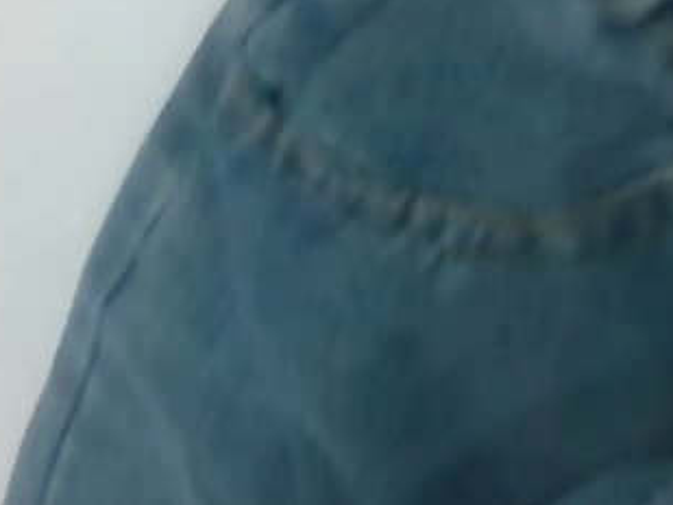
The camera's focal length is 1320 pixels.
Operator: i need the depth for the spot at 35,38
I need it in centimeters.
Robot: 30.1 cm.
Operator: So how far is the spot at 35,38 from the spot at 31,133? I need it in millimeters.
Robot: 29 mm.
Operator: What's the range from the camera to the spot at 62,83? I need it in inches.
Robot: 12.0 in.
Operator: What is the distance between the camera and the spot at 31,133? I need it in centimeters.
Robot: 32.2 cm.
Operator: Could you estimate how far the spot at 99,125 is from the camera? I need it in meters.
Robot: 0.303 m.
